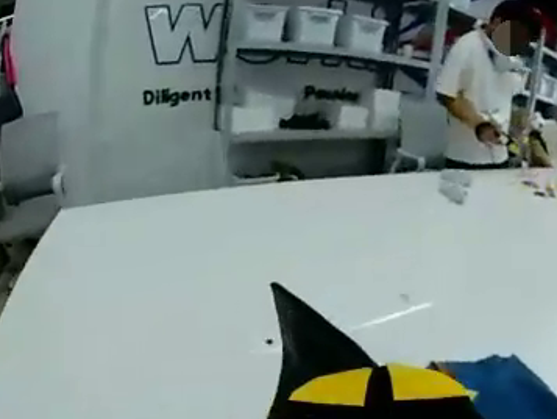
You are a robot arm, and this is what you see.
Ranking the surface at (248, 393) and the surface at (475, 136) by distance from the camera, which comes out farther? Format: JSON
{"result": "surface at (475, 136)"}
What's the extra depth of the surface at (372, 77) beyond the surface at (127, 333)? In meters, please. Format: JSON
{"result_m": 2.4}
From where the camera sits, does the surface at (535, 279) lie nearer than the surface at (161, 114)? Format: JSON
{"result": true}
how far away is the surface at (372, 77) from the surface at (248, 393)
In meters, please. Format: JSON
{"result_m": 3.0}
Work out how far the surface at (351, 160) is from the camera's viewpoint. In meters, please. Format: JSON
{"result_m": 2.9}
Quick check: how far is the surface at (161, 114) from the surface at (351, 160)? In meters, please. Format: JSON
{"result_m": 1.7}
